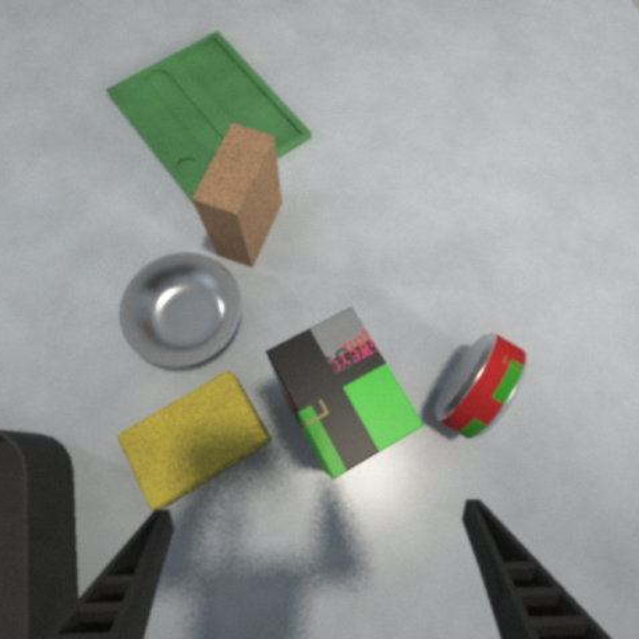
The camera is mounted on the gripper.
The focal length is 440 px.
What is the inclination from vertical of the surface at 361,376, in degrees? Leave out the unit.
90
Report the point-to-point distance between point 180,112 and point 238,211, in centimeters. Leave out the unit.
22.3
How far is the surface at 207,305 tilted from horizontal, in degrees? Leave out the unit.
0
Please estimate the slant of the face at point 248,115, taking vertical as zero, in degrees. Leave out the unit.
90
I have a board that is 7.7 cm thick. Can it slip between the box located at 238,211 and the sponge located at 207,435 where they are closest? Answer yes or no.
yes
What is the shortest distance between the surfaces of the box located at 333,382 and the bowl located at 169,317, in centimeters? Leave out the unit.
6.4
